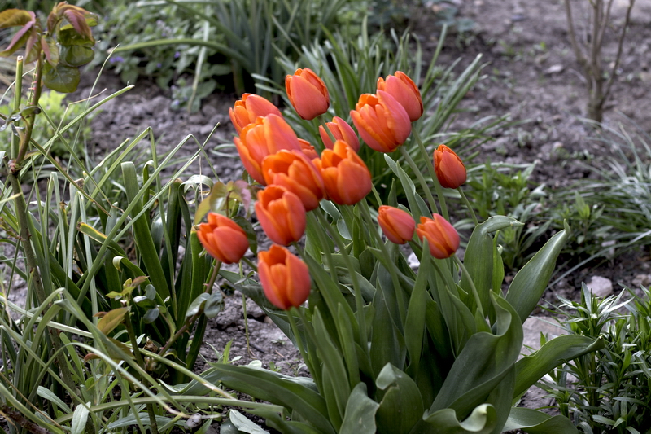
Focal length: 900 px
Prompt: what is distance of the tulip stem located at (352, 274) to the camera
In centimetres, please. Answer in JSON.
Response: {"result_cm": 94.2}

Prompt: Tell me the distance from the viewpoint to the green tulip leaf located at (482, 363). In centimetres, please. Answer in JSON.
Response: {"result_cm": 100.5}

Prompt: Say whether the spot at (378, 312) sits closer to the lens than the flower cluster located at (323, 175) does. Answer in JSON.
Response: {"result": false}

Prompt: Work out how far the red-orange tulip flower located at (264, 142) is from the camera's viewpoint. In centimetres, please. Answer in JSON.
Response: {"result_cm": 90.8}

Prompt: How far away from the viewer does the spot at (286, 142) sit? In centimetres, please. Answer in JSON.
Response: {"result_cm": 90.4}

Prompt: What's the spatial distance between the green tulip leaf located at (482, 363) and the red-orange tulip flower located at (264, 142)? In centimetres, please. Answer in JSON.
Response: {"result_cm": 35.1}

Prompt: Check if the spot at (434, 332) is closer to camera than the spot at (281, 216). Answer in JSON.
Response: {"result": false}

Prompt: How far would I have to move to get from the long strap-shaped leaf located at (271, 390) to the tulip stem located at (352, 274) in a straight line? In centimetres, please. Answer in JSON.
Response: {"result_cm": 16.0}

